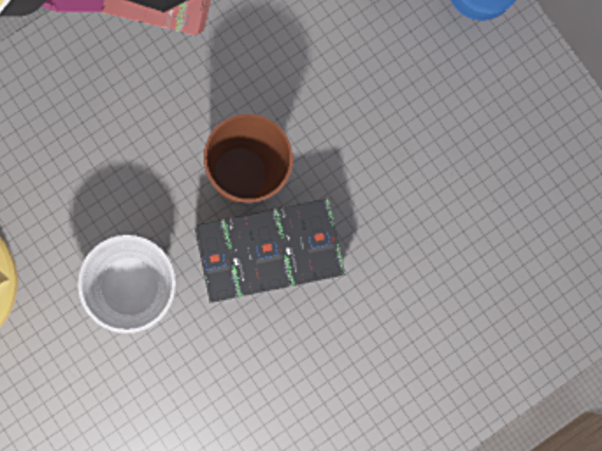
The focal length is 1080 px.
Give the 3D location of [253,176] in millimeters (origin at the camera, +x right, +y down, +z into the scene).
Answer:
(-49, -51, 1127)

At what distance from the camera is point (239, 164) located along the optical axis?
1.126 m

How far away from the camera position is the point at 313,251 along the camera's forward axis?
106.6 cm

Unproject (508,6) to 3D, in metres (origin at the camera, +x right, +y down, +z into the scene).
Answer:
(0.214, -0.229, 1.147)

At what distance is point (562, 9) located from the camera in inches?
59.70

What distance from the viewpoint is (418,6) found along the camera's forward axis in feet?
3.837

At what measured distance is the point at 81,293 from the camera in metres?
1.010

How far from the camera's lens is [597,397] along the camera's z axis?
2003 millimetres

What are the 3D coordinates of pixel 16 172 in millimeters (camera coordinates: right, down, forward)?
(-295, -54, 1100)

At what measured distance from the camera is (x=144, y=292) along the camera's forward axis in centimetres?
110.2

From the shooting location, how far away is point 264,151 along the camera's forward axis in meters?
1.104

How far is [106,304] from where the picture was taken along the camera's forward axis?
43.00 inches
